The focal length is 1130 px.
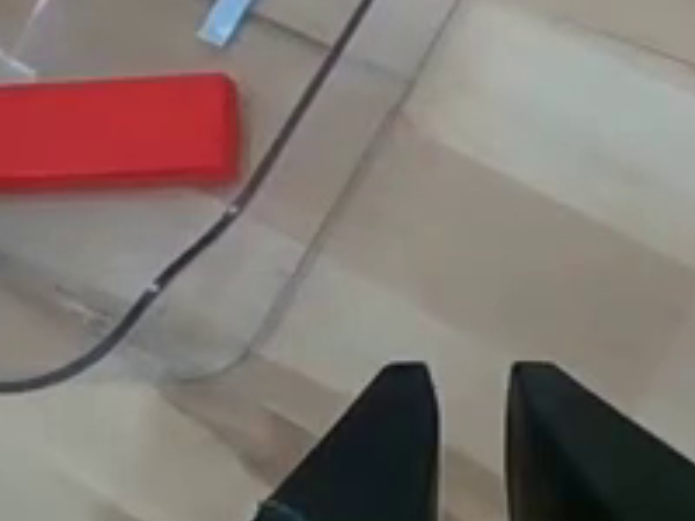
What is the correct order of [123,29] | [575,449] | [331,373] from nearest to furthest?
[575,449] < [331,373] < [123,29]

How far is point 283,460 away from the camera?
12.17 inches

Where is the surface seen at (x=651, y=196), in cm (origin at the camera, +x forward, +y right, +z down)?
(30.4, 8.3, -1.8)

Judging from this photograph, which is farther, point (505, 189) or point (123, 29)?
point (123, 29)

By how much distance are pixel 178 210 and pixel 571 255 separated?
0.113 meters

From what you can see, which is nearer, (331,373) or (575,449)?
(575,449)

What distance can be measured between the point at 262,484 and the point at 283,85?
0.114 metres

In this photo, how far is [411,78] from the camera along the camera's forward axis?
324 mm

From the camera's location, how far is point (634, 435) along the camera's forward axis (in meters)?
0.087

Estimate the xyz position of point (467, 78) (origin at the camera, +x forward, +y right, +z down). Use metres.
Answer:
(0.321, 0.035, -0.052)

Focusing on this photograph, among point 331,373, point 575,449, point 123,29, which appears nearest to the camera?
point 575,449

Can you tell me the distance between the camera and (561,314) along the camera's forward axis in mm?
302

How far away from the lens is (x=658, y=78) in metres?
0.310

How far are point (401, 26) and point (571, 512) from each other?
0.852 feet

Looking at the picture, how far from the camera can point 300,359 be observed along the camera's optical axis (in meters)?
0.314

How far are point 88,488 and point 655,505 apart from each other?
0.866ft

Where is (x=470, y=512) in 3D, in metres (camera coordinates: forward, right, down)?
(0.296, 0.033, 0.066)

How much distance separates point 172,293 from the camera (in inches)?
12.81

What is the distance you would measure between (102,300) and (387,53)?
10.9cm

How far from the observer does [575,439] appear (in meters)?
0.087

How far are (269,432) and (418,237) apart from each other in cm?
6.7

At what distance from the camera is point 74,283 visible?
331mm
